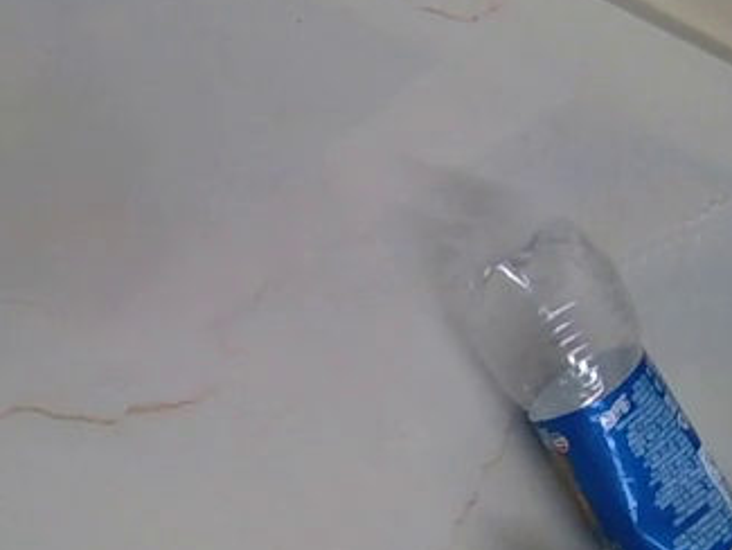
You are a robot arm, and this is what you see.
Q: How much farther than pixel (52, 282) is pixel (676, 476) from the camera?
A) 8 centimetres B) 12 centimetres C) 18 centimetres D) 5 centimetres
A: A
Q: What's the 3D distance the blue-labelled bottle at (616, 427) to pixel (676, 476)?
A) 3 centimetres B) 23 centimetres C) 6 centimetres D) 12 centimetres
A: A
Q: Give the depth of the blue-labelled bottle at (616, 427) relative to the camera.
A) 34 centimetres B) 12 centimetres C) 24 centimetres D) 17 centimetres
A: A
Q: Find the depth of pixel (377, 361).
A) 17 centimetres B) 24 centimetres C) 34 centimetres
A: C
